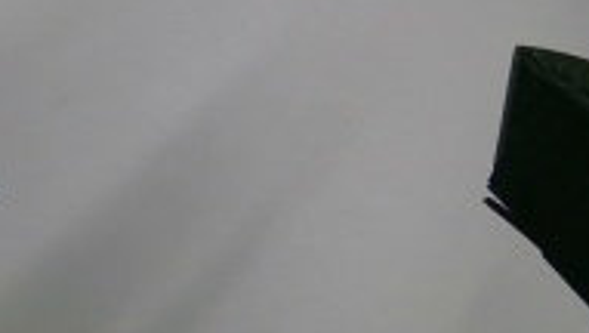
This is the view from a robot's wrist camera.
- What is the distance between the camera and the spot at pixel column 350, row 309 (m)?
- 0.209 m
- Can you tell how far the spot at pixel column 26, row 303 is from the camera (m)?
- 0.174 m
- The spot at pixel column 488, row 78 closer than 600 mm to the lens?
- yes
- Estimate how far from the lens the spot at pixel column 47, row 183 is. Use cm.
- 18.6 cm
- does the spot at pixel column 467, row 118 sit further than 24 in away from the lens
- no
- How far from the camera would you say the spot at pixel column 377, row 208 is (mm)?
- 225 mm
